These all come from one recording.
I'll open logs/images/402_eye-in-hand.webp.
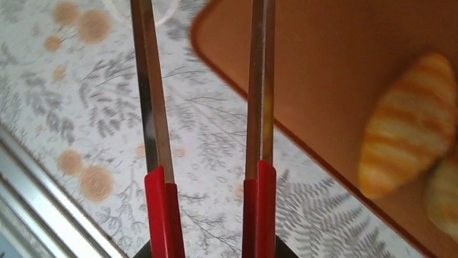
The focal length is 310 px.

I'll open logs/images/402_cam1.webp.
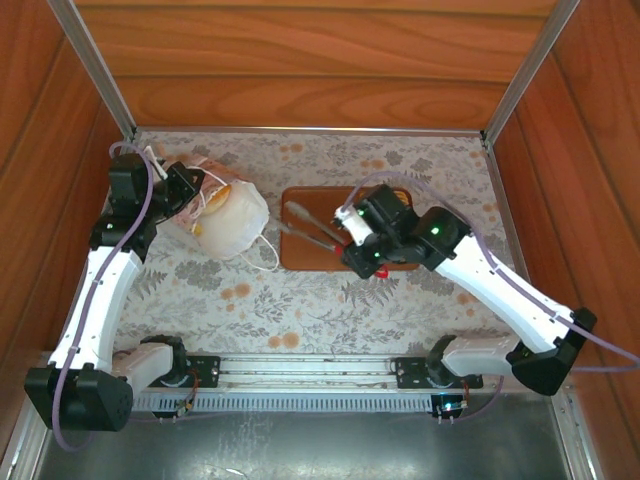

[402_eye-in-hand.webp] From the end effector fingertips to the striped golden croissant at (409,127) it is 234 mm.
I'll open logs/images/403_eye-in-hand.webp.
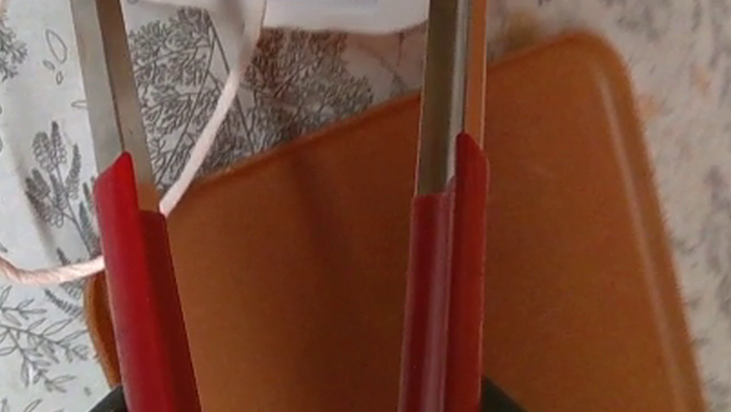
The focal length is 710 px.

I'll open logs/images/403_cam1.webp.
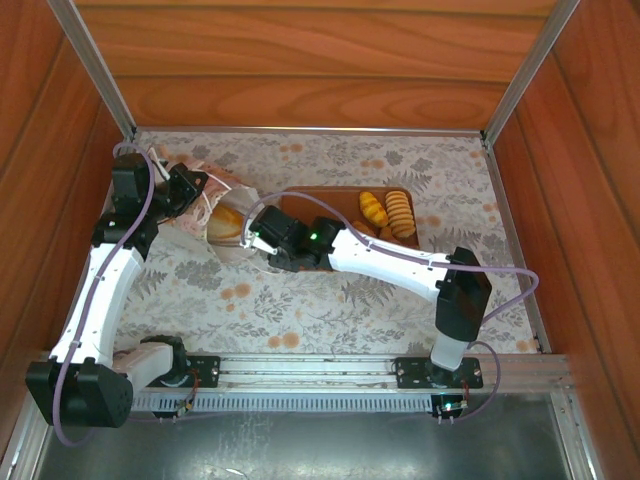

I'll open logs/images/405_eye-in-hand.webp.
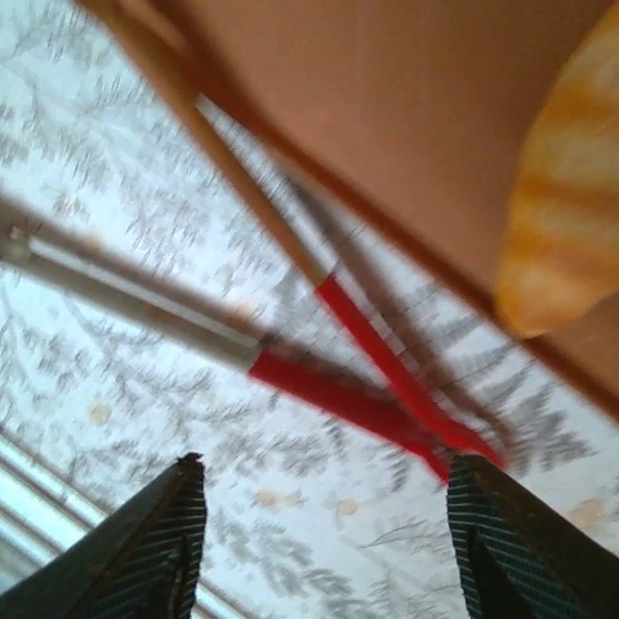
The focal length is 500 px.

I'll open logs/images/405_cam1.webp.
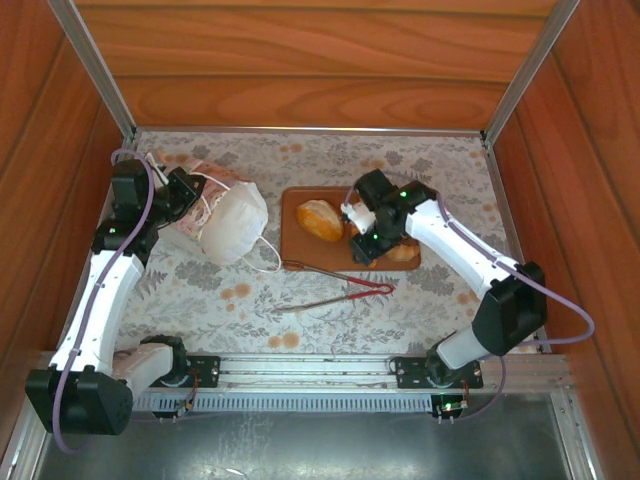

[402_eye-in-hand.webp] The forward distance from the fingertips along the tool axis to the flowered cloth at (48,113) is 265 mm.
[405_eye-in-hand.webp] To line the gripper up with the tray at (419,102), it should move 35 mm right and 58 mm up.
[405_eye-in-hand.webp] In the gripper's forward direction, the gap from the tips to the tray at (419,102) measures 131 mm.
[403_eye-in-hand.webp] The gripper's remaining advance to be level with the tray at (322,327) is 144 mm.
